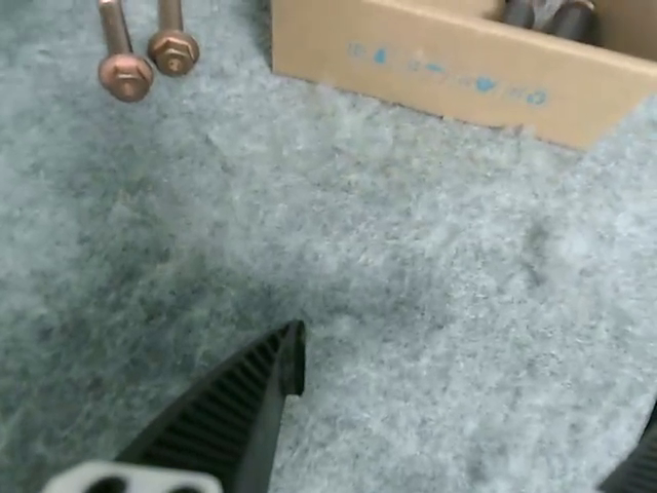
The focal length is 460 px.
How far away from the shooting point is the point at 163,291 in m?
0.168

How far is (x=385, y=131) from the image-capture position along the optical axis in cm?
20.7

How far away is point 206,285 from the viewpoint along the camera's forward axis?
17.1cm

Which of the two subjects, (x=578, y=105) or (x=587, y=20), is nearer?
(x=578, y=105)

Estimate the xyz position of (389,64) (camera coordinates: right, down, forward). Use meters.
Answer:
(0.020, -0.075, 0.191)

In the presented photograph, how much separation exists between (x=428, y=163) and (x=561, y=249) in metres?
0.067

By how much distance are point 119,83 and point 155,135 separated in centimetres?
2.4

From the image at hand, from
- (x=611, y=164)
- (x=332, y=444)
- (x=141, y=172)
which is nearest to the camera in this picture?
(x=332, y=444)

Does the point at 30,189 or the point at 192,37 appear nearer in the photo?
the point at 30,189

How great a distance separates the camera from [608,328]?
0.189 m

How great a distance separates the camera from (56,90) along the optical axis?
7.51 inches

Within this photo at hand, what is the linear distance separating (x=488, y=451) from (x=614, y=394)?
57 mm

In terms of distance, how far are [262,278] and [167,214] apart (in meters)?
0.045

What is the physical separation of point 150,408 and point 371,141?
0.444ft

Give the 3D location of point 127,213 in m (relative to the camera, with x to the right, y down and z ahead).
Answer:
(-0.081, -0.013, 0.177)

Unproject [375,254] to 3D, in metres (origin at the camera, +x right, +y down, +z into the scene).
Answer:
(0.014, 0.003, 0.185)

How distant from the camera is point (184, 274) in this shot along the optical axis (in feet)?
0.562

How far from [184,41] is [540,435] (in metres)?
0.209

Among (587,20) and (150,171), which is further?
(587,20)

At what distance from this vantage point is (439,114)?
0.214m

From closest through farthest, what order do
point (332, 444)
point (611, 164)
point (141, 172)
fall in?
point (332, 444)
point (141, 172)
point (611, 164)

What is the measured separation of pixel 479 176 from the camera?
205 millimetres

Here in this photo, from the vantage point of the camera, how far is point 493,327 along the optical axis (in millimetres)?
182
